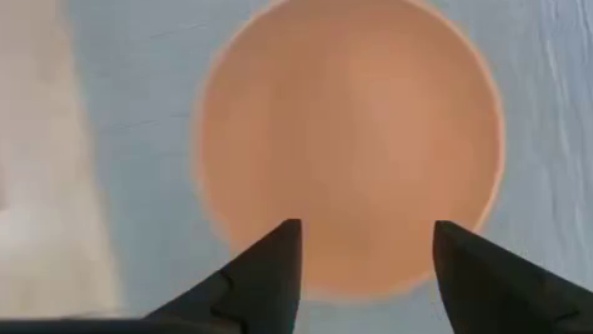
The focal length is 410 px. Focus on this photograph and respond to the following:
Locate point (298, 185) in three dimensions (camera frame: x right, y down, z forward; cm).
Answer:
(0.2, 1.3, 28.0)

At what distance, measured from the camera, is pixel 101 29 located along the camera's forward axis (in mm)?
288

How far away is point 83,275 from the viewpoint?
0.298m

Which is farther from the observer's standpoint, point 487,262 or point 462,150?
point 462,150

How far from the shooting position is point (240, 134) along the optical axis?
27.2cm

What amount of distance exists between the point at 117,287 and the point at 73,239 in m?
0.046

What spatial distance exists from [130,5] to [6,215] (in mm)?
173

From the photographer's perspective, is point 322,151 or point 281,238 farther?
point 322,151

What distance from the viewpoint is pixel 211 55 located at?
0.909 ft

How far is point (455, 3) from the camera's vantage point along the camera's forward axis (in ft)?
0.865

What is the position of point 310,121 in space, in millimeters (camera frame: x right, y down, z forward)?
(10, -31, 277)

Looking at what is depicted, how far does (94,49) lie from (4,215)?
13.6 centimetres

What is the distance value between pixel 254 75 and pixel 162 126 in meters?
0.071

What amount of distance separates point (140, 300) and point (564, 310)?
28.9cm

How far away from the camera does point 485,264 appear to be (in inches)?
2.95

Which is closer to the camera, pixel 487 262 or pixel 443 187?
pixel 487 262

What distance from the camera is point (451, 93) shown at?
26.0cm

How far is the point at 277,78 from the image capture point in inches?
10.72

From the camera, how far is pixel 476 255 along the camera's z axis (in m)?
0.079

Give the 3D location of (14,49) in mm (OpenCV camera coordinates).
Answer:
(-197, -82, 298)

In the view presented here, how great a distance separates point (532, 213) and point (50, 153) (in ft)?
1.124
